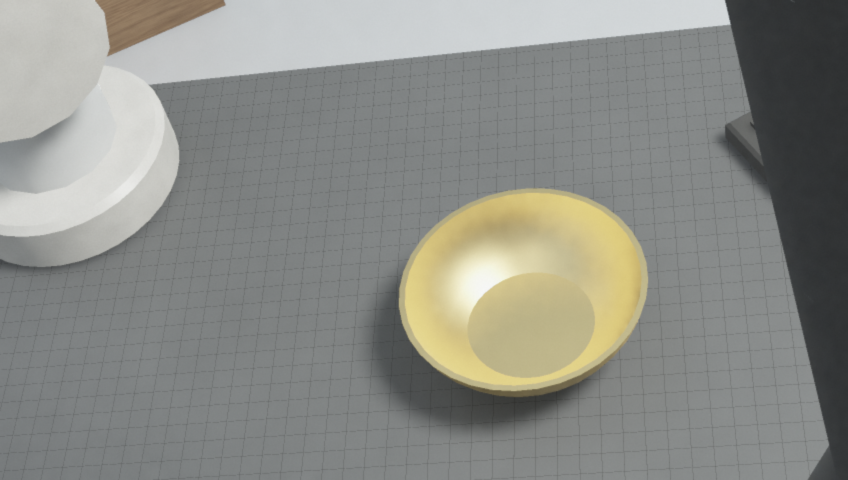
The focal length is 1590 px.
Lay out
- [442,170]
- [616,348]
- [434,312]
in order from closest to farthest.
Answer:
[616,348], [434,312], [442,170]

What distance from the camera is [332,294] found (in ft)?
2.721

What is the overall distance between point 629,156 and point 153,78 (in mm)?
1152

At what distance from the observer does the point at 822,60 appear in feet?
1.182

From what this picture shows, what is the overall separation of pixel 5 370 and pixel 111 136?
14.0cm

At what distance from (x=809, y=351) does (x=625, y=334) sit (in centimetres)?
26.8

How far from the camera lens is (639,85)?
880 mm

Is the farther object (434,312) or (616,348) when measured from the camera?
(434,312)

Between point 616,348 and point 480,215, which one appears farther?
point 480,215

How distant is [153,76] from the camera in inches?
75.16

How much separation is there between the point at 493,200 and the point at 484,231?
0.017 meters

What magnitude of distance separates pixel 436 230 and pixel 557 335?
0.261 feet

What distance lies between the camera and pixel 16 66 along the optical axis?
77.8 centimetres

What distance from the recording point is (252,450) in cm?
77.8

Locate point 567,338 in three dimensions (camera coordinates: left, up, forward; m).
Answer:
(-0.070, -0.048, 0.780)

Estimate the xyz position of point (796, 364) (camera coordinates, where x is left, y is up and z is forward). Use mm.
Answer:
(-176, -59, 752)

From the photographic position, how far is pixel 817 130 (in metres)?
0.379

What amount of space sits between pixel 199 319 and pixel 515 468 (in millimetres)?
195

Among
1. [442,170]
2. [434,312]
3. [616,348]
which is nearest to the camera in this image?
[616,348]

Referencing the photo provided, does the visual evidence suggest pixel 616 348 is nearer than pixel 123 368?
Yes

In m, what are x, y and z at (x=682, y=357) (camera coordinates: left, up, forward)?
(-0.124, -0.056, 0.766)

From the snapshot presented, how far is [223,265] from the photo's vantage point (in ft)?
2.806

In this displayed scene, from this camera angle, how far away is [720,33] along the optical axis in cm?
89.3
